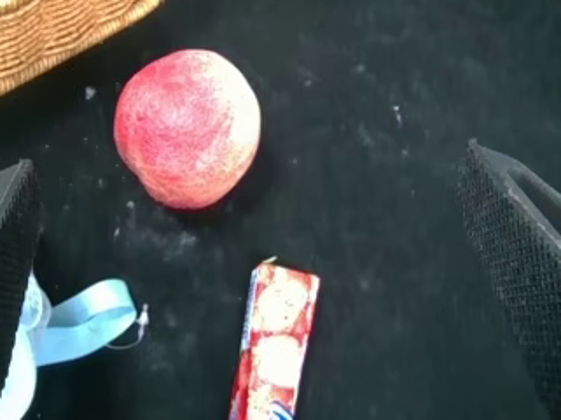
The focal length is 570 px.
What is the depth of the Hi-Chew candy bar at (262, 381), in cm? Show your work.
True span: about 2.8 cm
Opposite edges: (236, 377), (300, 389)
Span in pixels = sqrt((300 - 236)^2 + (389 - 377)^2) = 65 px
Distance = focal length * true span / span in pixels = 570 * 2.8 / 65 = 24.6 cm
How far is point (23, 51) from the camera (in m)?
0.274
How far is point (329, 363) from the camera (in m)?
0.271
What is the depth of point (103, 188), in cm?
28.3
